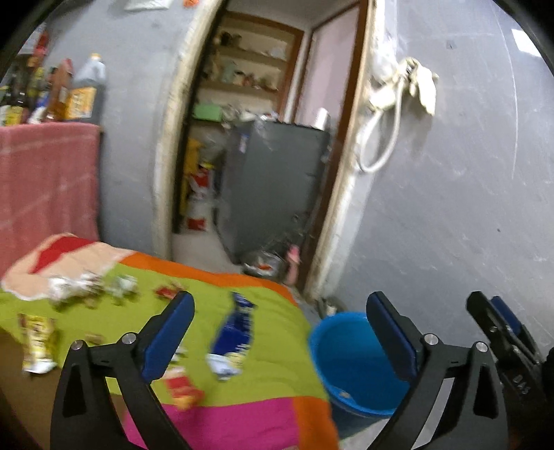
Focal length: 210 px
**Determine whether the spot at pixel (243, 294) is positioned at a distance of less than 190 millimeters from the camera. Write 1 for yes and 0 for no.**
0

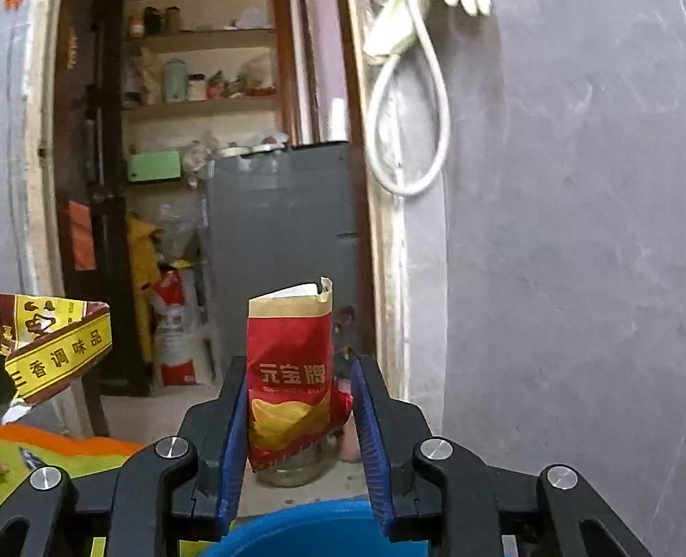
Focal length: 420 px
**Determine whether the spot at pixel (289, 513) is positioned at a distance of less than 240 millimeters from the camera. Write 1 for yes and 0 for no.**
0

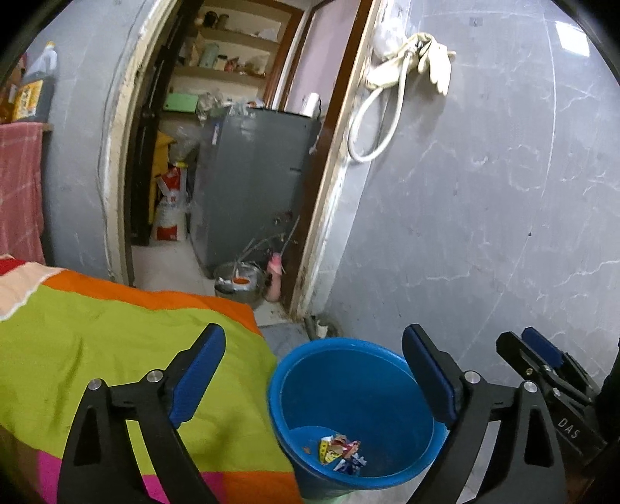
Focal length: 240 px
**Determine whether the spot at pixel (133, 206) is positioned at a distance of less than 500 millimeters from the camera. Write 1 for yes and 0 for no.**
0

